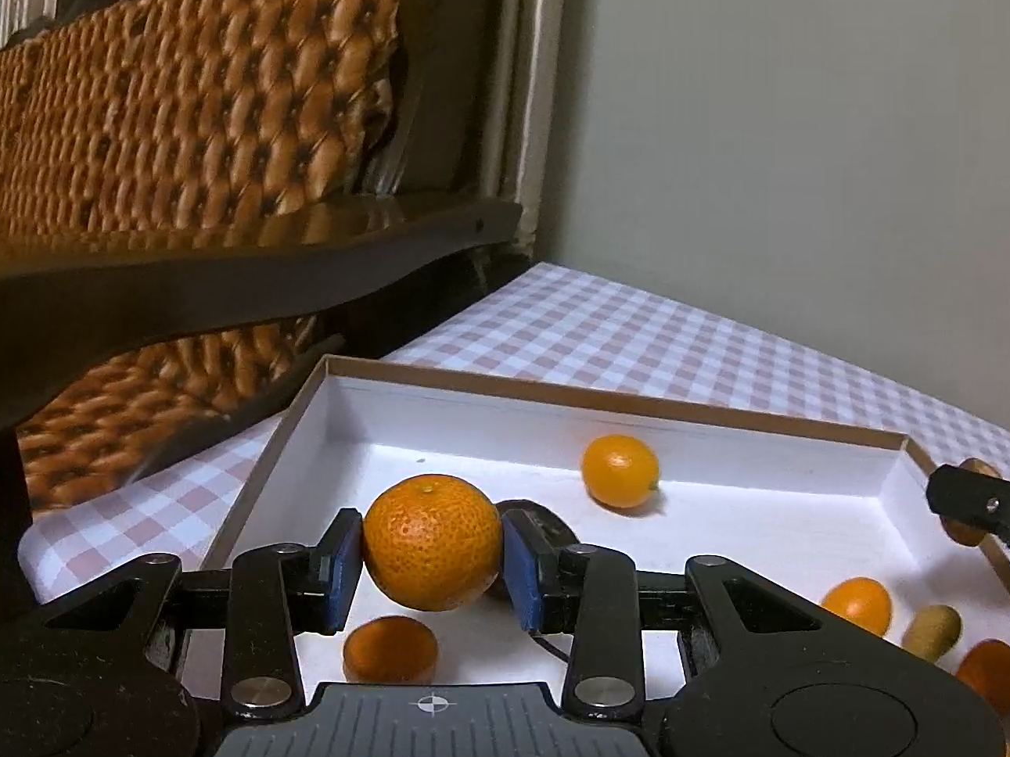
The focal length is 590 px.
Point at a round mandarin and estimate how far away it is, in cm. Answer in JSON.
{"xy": [431, 532], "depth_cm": 13.4}
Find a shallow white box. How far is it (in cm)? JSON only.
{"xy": [814, 504], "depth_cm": 26.4}
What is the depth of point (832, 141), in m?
0.43
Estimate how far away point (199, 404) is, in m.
0.59
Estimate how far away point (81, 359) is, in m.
0.23
